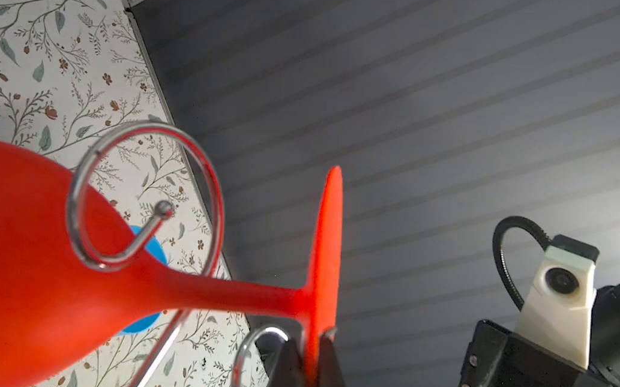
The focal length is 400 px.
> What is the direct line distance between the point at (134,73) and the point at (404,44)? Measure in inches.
17.5 inches
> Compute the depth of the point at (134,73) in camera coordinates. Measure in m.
0.639 metres
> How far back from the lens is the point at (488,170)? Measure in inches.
25.8 inches
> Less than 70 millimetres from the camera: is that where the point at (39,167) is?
no
